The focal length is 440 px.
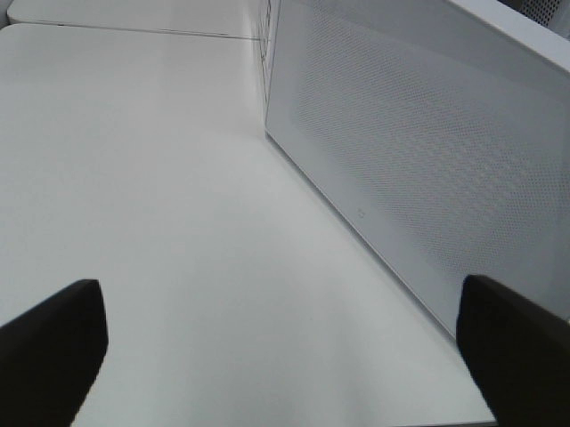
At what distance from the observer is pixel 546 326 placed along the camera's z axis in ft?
0.29

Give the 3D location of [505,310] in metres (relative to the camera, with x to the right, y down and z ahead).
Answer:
(0.050, 0.026, 0.099)

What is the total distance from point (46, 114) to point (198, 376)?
0.37 m

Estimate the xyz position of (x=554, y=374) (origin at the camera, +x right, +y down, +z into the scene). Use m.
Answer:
(0.051, 0.034, 0.084)

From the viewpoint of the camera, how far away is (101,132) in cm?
52.0

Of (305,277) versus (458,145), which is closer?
(458,145)

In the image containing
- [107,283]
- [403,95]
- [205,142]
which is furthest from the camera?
[205,142]

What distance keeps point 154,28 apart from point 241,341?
0.53 m

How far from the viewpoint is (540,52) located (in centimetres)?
24.3

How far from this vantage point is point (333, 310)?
1.311ft

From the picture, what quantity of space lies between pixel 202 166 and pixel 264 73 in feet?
0.57

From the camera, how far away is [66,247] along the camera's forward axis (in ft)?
1.35

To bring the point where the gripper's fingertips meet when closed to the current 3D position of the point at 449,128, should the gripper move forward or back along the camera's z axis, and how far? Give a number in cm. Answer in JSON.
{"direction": "forward", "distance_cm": 19.1}

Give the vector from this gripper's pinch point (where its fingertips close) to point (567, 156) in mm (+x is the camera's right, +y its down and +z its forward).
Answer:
(160, -53, 128)

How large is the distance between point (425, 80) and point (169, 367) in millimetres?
292

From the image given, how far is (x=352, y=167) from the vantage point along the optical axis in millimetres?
422

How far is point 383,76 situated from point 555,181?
14.6 centimetres

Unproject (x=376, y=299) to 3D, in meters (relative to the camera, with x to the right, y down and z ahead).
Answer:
(0.087, 0.099, 0.413)

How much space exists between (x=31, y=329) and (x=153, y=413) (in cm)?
27.5

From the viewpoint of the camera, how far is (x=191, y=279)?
40.3cm

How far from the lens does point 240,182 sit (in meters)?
0.49

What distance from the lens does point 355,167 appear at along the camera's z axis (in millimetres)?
418

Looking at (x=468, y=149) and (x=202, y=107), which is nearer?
(x=468, y=149)

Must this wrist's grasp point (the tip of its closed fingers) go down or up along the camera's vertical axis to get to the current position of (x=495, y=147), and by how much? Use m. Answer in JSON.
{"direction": "up", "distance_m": 0.062}

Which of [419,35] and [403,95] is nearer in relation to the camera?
[419,35]

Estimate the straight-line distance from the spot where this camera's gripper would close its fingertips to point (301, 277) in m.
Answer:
0.30

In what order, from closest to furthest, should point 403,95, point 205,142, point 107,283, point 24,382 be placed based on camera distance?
1. point 24,382
2. point 403,95
3. point 107,283
4. point 205,142
